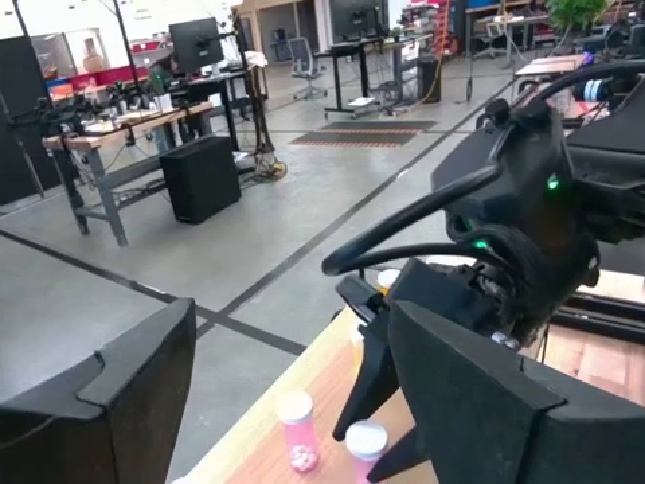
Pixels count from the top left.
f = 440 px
What's the horizontal offset of the cap located at column 364, row 432 from the tool tip in this view? A rough figure will do. Write numbers in words.
right six centimetres
What is the projected distance from the fingertips to the cap located at column 364, row 432 along the approach direction? A rough figure will do. Write numbers in words.
thirteen centimetres
How big is the gap between the gripper tips and the pink bottle located at column 296, row 402? A rough figure will do. Write numbers in words.
twenty-three centimetres
